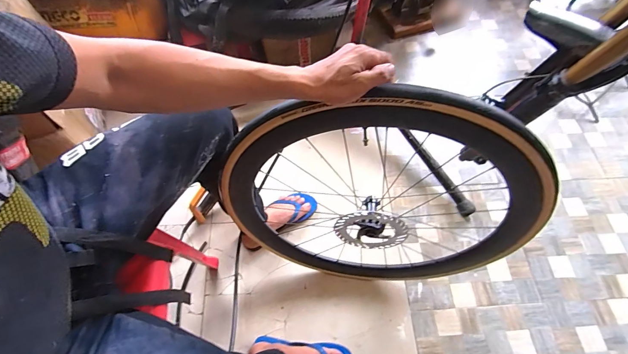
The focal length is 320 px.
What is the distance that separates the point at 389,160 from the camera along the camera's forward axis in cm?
117.3

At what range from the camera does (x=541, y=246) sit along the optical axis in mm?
1049

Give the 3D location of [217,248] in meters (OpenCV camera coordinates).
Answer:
(-0.302, 0.223, 0.999)

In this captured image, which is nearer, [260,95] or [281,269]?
[260,95]

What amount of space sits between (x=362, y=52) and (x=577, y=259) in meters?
1.06

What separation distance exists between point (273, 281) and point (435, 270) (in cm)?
46.3

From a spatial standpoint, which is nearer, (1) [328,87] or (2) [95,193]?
(1) [328,87]

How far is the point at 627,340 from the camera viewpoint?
92.4 cm

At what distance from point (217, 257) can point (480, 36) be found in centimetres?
145.5

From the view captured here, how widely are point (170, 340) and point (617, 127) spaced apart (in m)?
1.64

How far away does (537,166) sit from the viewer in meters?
0.51

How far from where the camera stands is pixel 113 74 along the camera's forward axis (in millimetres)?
336

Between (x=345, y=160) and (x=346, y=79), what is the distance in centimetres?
73.1

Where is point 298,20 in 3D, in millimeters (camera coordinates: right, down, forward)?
(-53, -514, 1065)

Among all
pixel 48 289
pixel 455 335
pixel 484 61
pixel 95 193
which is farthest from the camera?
pixel 484 61

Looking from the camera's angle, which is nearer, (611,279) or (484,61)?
(611,279)

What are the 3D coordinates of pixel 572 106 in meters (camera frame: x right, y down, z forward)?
(1.018, -0.276, 1.297)

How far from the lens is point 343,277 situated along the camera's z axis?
0.96m

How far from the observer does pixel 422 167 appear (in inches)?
44.36

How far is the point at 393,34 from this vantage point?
4.820 ft

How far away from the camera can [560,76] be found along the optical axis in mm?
616

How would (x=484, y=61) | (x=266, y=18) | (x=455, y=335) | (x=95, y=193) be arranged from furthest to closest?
(x=484, y=61) > (x=266, y=18) > (x=455, y=335) > (x=95, y=193)

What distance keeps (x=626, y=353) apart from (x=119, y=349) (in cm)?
125.8
